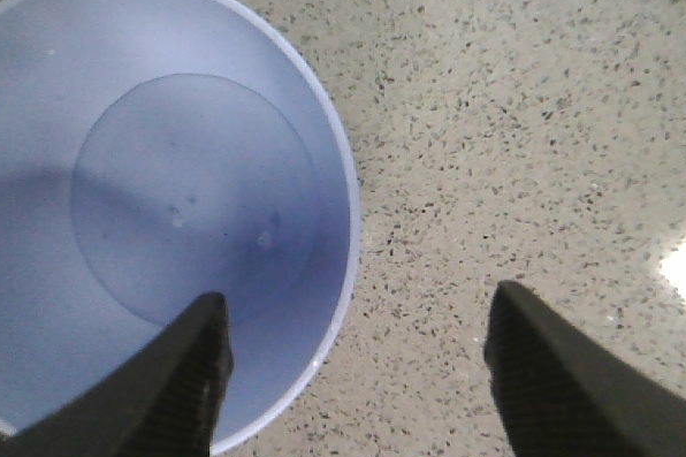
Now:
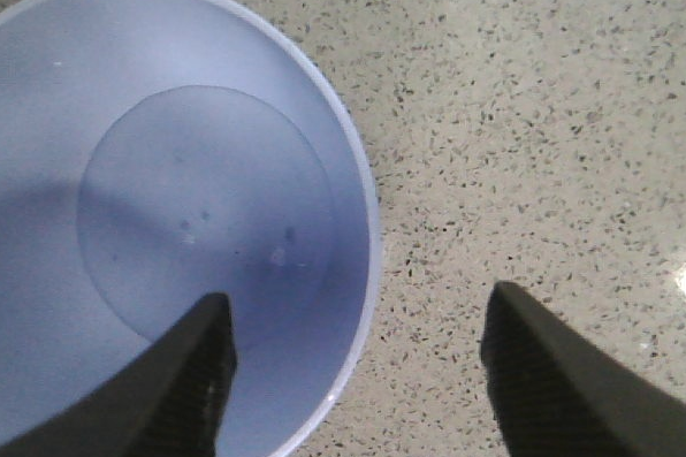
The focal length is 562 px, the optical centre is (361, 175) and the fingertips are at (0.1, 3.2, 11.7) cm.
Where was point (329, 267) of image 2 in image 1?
[314, 248]
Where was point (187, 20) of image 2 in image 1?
[177, 10]
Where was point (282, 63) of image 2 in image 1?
[269, 53]
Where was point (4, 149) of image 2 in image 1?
out of view
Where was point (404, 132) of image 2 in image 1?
[385, 119]
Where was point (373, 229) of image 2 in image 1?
[354, 212]
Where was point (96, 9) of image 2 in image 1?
[87, 0]
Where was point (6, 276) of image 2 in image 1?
[3, 257]
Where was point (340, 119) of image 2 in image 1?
[323, 106]
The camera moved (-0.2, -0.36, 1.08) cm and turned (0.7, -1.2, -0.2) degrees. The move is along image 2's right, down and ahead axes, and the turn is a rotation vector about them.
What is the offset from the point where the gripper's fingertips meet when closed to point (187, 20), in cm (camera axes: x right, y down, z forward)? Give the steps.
Match in image 1: (177, 10)
Lens distortion: small
Corrected for the turn = (177, 10) rotated by (-0.7, 1.2, 0.2) degrees = (191, 18)
Disparity in x = 191 - 187 = 4 px, too small to triangulate
Estimated depth ~ 17.8 cm
Right of the camera = (x - centre x) * depth / focal length = (187 - 361) * 17.8 / 562 = -5.5 cm
Down from the camera = (y - centre y) * depth / focal length = (20 - 175) * 17.8 / 562 = -4.9 cm
Offset = (right, down, depth) - fingertips = (-5.5, -4.9, 17.8) - (0.1, 3.2, 11.7) = (-5.6, -8.1, 6.1) cm
Would closing now pinch that exact spot? no
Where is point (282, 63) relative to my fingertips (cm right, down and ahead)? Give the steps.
Match in image 1: (269, 53)
Lens distortion: small
Corrected for the turn = (269, 53) rotated by (-0.7, 1.2, 0.2) degrees = (282, 60)
Disparity in y = 60 - 63 = -3 px, too small to triangulate
Estimated depth ~ 16.8 cm
Right of the camera = (x - centre x) * depth / focal length = (282 - 361) * 16.8 / 562 = -2.4 cm
Down from the camera = (y - centre y) * depth / focal length = (63 - 175) * 16.8 / 562 = -3.3 cm
Offset = (right, down, depth) - fingertips = (-2.4, -3.3, 16.8) - (0.1, 3.2, 11.7) = (-2.5, -6.5, 5.1) cm
Would closing now pinch that exact spot? no
